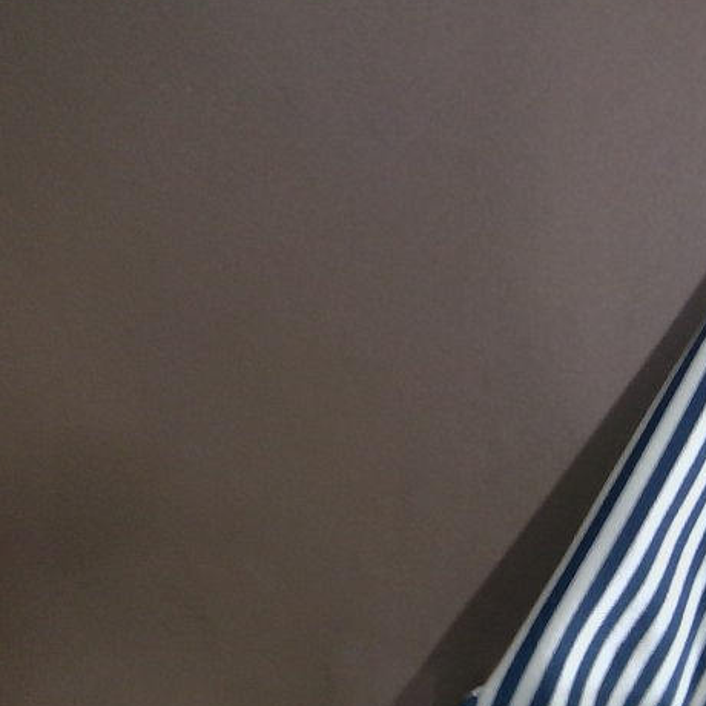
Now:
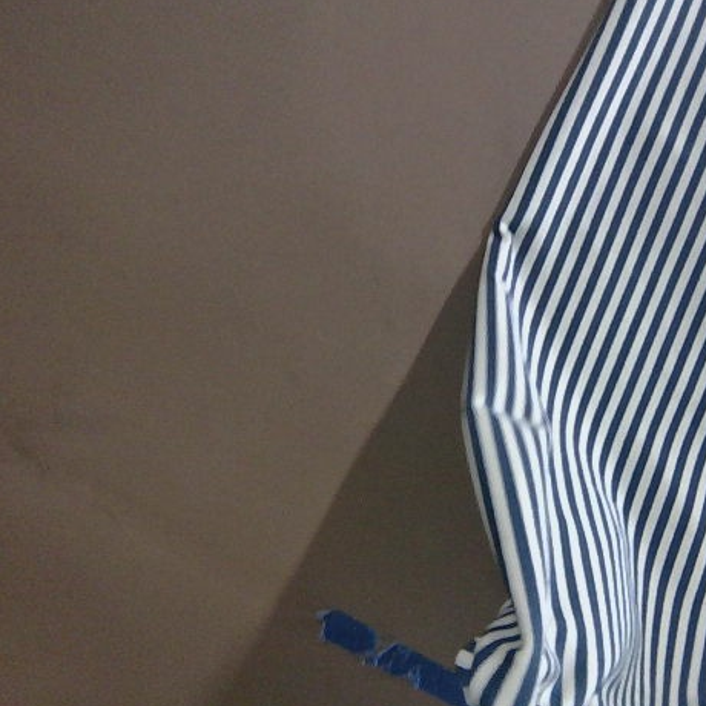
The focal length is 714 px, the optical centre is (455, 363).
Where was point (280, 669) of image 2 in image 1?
out of view
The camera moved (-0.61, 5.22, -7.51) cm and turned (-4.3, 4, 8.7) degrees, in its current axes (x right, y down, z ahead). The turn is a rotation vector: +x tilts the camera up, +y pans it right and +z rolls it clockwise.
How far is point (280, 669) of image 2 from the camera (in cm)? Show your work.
Same point in image 1: out of view, so can't triangulate
Depth by eye ≈ 23.0 cm
